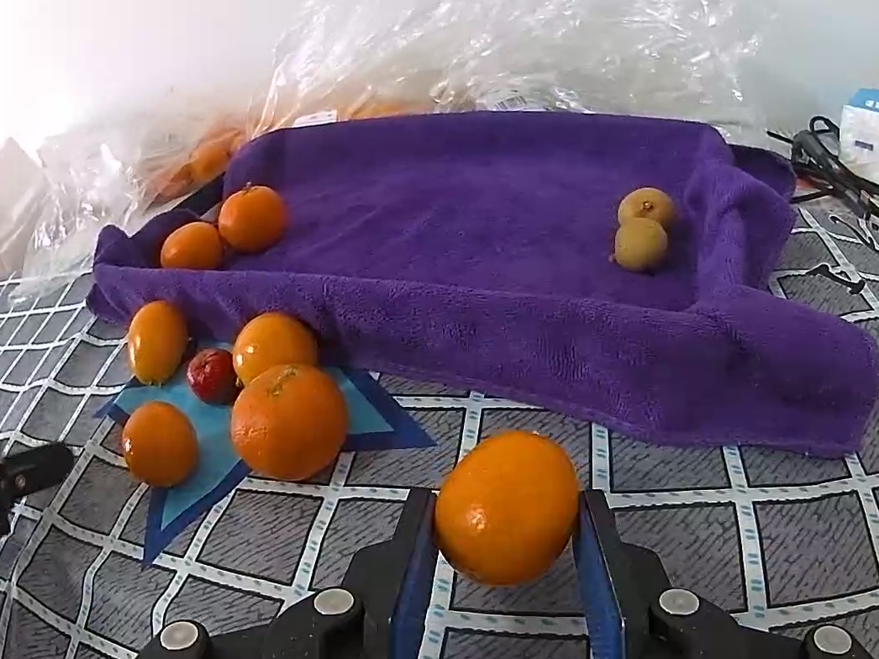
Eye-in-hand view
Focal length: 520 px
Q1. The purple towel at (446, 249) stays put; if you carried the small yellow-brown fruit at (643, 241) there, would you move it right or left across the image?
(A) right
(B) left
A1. B

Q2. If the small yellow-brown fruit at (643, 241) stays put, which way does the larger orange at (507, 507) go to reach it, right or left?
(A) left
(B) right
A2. B

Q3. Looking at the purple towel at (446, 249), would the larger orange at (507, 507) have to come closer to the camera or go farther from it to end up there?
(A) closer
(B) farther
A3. B

